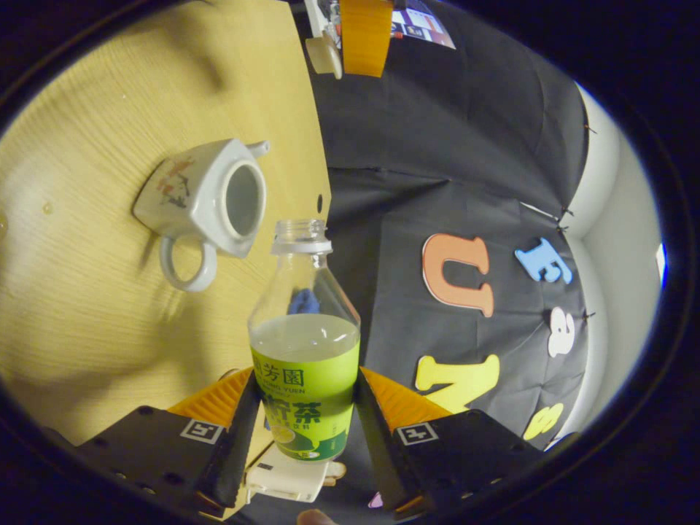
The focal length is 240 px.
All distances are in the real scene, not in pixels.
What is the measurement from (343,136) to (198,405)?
42.07 inches

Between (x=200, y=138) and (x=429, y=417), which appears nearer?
(x=429, y=417)

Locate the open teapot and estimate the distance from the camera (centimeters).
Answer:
[208, 197], 9.7 centimeters

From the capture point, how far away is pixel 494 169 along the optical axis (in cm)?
94.3

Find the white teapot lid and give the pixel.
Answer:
(324, 53)

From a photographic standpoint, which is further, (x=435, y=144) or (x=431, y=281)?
(x=435, y=144)

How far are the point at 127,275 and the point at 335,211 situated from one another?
846mm

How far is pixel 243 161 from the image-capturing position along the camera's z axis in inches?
4.72

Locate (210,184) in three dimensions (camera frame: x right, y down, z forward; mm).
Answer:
(-69, -46, 98)

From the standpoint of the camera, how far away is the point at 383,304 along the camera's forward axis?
0.69 meters

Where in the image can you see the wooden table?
(84, 291)

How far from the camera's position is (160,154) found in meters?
0.12

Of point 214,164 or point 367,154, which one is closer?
point 214,164

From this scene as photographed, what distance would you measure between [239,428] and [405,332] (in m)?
0.65

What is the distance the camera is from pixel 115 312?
9.3 centimetres

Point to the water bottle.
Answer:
[305,343]

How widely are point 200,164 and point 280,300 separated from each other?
0.315ft

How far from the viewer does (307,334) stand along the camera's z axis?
0.327 feet

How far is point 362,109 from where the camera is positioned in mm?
749

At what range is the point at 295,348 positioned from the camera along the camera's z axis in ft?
0.31

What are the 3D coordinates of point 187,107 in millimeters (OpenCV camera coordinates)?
(-133, -160, 123)
